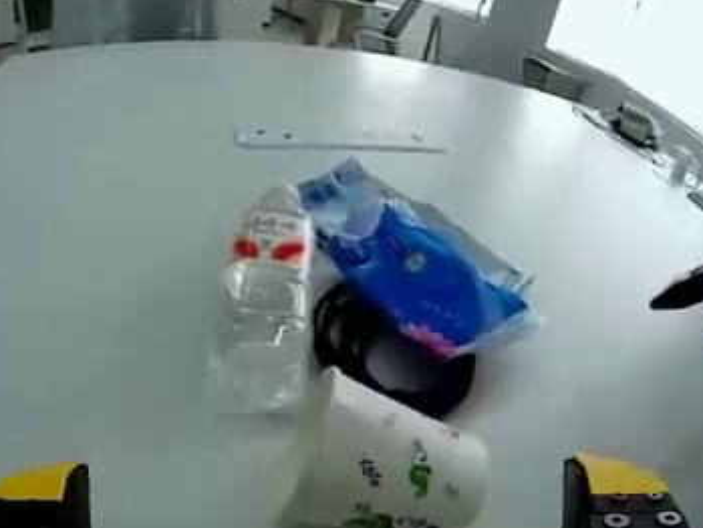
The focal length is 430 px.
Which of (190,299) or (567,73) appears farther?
(567,73)

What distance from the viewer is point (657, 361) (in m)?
0.34

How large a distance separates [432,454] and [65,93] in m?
0.67

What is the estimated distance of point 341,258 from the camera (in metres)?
0.29

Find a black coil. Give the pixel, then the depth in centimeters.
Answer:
(389, 357), 26.9 centimeters

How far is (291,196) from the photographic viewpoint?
0.29 metres

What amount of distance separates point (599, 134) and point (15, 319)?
140.6 centimetres

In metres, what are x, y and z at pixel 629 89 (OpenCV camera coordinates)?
(1.660, -1.041, 1.978)

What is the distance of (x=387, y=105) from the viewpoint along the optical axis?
2.237 ft

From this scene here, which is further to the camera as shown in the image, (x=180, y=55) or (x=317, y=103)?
(x=180, y=55)

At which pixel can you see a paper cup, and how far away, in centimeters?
(385, 468), 14.8 centimeters

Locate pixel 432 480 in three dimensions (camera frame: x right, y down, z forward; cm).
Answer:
(3.3, 8.6, 15.2)

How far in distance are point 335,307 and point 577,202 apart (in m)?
0.49

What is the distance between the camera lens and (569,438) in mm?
247

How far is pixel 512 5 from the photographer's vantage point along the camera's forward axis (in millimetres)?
2563

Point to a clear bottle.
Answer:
[266, 307]

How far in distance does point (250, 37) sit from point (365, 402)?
10.901 feet

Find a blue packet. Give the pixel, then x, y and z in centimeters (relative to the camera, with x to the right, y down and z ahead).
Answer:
(419, 260), at (4.6, -0.2, 28.2)

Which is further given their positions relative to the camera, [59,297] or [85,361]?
[59,297]

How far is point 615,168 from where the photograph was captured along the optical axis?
2.783ft

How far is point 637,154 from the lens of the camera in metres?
1.11

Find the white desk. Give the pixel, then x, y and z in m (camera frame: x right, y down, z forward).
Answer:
(75, 265), at (-0.200, -0.001, 0.263)
